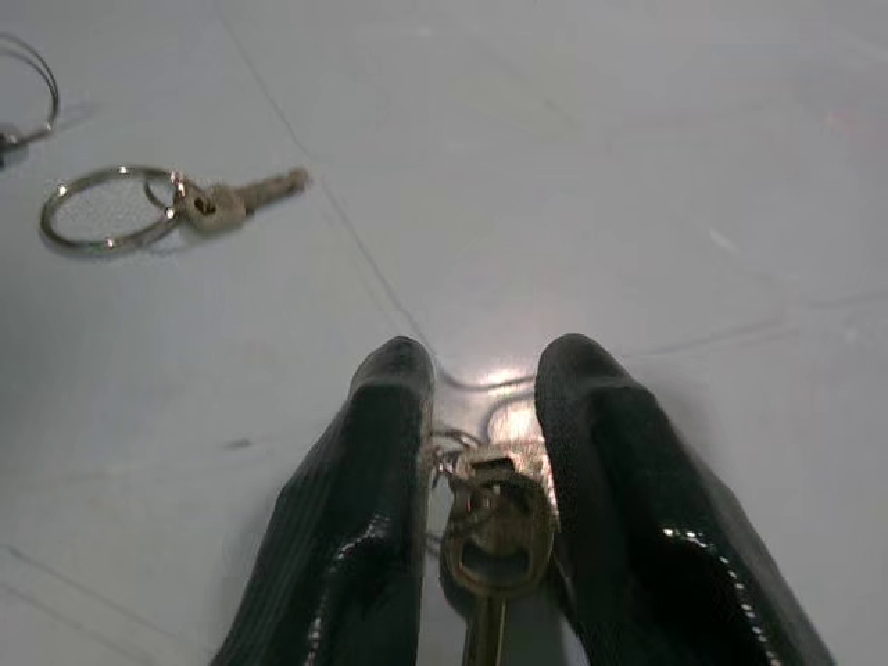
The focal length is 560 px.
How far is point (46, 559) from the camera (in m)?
0.110
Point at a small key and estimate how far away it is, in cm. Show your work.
Position in the image: (219, 207)
Edges: (181, 213), (296, 193)
Span in the image = sqrt((296 - 181)**2 + (213 - 193)**2) = 117 px
Actual span ~ 3.7 cm
Depth = focal length * actual span / span in the image = 560 * 3.7 / 117 = 17.7 cm
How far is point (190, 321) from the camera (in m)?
0.152
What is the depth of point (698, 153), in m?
0.225
